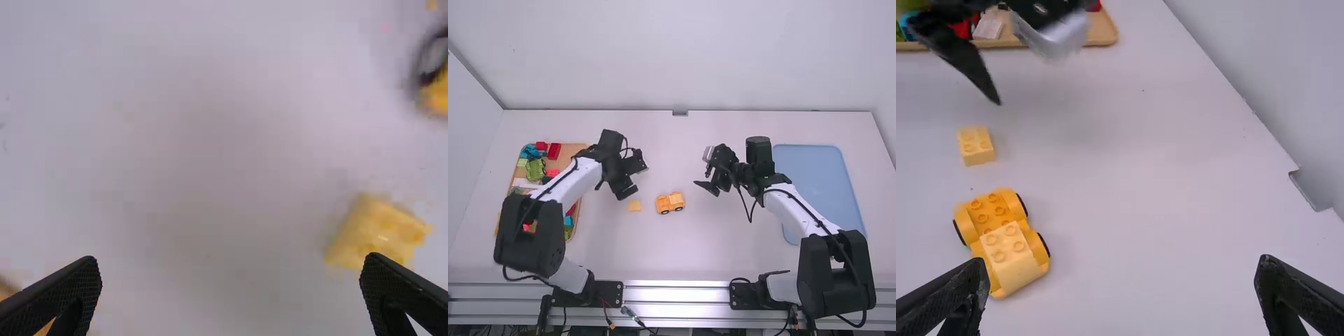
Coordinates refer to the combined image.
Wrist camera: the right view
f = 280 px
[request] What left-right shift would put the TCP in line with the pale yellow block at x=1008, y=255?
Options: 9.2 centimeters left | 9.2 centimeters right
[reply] 9.2 centimeters left
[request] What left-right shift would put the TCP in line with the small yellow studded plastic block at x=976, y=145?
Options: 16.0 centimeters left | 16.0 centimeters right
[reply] 16.0 centimeters left
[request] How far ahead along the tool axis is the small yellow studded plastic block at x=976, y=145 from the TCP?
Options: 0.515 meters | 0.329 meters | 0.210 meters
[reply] 0.210 meters
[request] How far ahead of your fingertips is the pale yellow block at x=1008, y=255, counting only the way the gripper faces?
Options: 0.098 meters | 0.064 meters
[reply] 0.098 meters
